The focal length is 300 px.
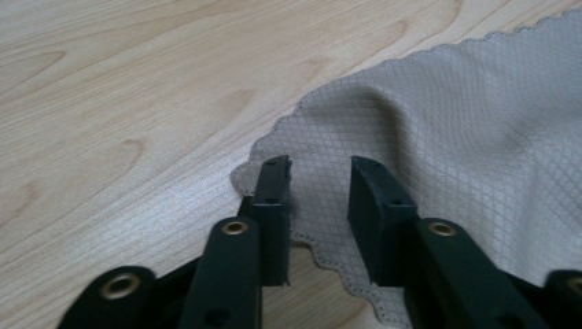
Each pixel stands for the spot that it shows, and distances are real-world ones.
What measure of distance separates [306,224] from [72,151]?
3.93 inches

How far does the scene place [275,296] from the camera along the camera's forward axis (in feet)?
0.33

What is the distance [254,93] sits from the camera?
129 mm

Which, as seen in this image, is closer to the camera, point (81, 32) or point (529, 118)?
point (529, 118)

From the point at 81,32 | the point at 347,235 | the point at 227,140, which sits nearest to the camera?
the point at 347,235

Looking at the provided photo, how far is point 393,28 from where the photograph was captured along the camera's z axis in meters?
0.14

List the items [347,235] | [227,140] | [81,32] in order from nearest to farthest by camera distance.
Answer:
[347,235] → [227,140] → [81,32]

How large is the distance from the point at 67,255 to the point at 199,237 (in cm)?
4.7

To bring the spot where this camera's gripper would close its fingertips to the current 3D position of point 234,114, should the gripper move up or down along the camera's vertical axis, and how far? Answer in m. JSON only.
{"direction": "up", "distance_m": 0.028}

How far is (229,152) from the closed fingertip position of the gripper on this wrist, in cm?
3.7

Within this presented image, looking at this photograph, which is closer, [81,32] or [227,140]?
[227,140]

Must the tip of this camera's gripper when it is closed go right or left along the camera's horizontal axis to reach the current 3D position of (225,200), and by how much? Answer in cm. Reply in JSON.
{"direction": "left", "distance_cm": 3.5}

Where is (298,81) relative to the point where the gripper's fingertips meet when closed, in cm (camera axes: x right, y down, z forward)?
(-0.7, -4.3, 1.9)

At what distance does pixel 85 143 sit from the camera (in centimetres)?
12.1

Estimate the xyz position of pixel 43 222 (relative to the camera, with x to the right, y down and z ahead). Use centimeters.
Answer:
(-9.1, 2.2, 10.9)

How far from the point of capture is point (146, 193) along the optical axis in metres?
0.11

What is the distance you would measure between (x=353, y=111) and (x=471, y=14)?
3.73 inches

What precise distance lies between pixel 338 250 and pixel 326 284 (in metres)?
0.01

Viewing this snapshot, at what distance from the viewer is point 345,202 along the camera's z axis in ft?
0.32

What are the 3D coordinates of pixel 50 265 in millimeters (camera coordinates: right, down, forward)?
(-84, 36, 104)

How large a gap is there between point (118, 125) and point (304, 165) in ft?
0.27

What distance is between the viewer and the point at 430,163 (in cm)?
9.8

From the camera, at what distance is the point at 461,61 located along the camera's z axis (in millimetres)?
134

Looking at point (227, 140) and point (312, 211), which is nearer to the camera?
point (312, 211)

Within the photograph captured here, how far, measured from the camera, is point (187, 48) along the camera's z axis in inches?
5.44

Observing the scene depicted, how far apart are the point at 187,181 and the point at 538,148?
0.14 metres

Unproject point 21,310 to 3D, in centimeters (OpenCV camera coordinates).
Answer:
(-8.9, 4.9, 9.9)
